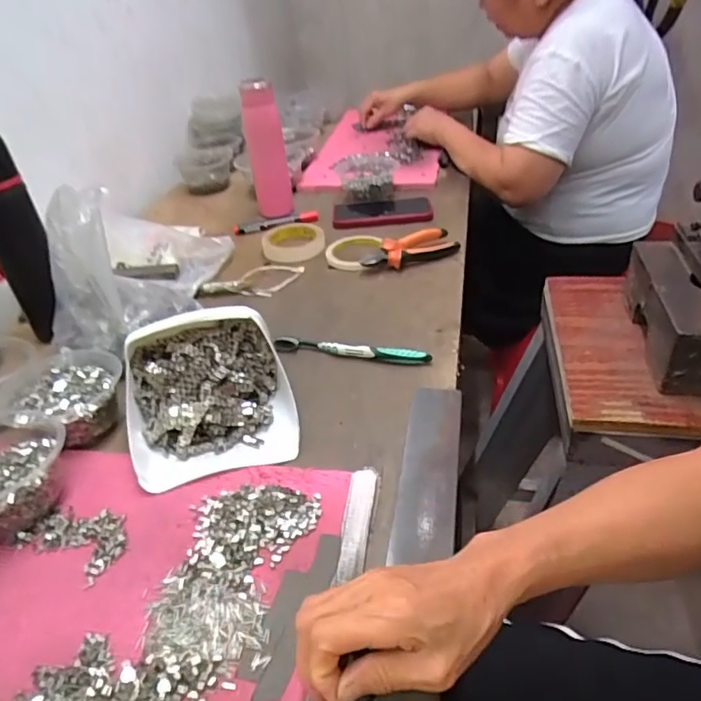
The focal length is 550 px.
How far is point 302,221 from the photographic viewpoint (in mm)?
925

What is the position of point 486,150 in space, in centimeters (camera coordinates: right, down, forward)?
(25.8, -38.1, 105.0)

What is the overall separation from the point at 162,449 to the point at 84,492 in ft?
0.24

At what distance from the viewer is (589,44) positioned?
3.010 feet

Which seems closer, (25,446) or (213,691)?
(213,691)

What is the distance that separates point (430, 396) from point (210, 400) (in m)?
0.21

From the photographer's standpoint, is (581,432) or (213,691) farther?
(581,432)

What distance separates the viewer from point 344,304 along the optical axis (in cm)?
72.9

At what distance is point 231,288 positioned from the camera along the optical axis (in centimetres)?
76.8

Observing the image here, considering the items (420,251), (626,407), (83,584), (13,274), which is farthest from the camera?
(420,251)

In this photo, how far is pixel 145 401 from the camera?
0.54 meters

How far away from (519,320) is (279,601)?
37.05 inches

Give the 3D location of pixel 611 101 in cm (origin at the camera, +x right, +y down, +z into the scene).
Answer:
(43.9, -41.9, 92.8)

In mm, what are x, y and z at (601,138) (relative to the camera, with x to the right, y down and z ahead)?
(439, -371, 963)

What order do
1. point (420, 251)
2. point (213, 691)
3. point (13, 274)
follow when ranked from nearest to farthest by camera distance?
point (213, 691), point (13, 274), point (420, 251)

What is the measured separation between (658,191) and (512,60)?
18.92 inches

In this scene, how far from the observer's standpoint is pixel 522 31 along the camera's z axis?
3.472ft

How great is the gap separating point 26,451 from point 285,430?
22.6 cm

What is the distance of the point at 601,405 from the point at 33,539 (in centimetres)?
55.0

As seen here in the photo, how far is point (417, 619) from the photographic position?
30.1 centimetres

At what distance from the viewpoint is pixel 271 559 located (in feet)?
1.38

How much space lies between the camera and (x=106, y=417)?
0.55 meters

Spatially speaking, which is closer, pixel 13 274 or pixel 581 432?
pixel 581 432
